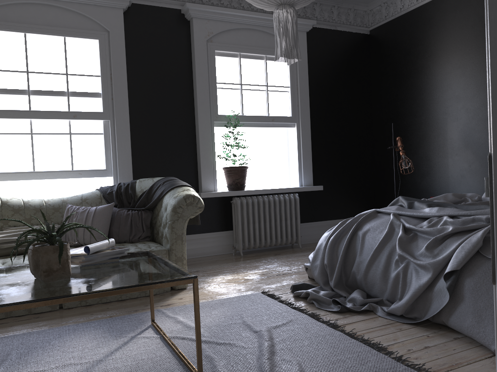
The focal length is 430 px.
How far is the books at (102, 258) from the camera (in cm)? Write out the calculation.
Opposite edges: (70, 260), (126, 255)
Real size ≈ 36.0 cm
Size in the image = √((126 - 70)² + (260 - 255)²) = 56 px
Distance = focal length · real size / size in the image = 430 · 36.0 / 56 = 276.4 cm
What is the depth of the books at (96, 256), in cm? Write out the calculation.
Opposite edges: (71, 260), (126, 252)
Real size ≈ 36.2 cm
Size in the image = √((126 - 71)² + (260 - 252)²) = 56 px
Distance = focal length · real size / size in the image = 430 · 36.2 / 56 = 278.0 cm
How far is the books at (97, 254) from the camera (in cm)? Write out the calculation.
Opposite edges: (70, 256), (128, 250)
Real size ≈ 37.3 cm
Size in the image = √((128 - 70)² + (256 - 250)²) = 58 px
Distance = focal length · real size / size in the image = 430 · 37.3 / 58 = 276.5 cm
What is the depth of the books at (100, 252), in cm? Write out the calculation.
Opposite edges: (71, 254), (129, 249)
Real size ≈ 37.4 cm
Size in the image = √((129 - 71)² + (254 - 249)²) = 58 px
Distance = focal length · real size / size in the image = 430 · 37.4 / 58 = 277.3 cm
